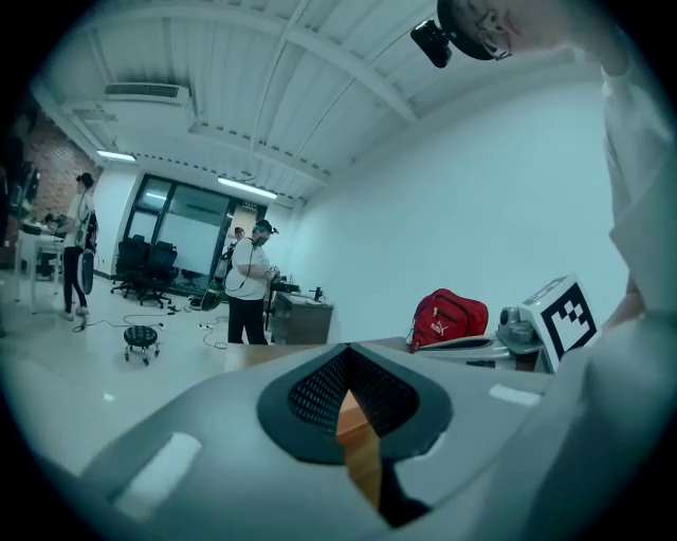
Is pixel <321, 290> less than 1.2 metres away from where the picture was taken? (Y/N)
N
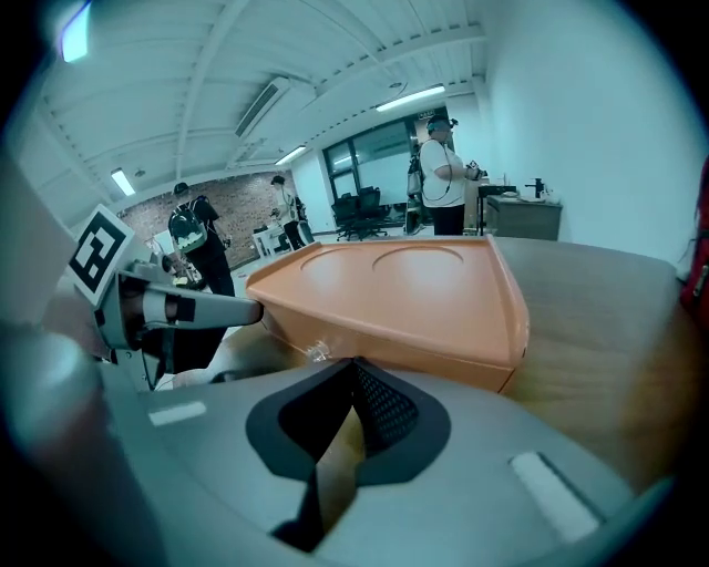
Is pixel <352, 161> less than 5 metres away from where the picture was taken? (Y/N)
Y
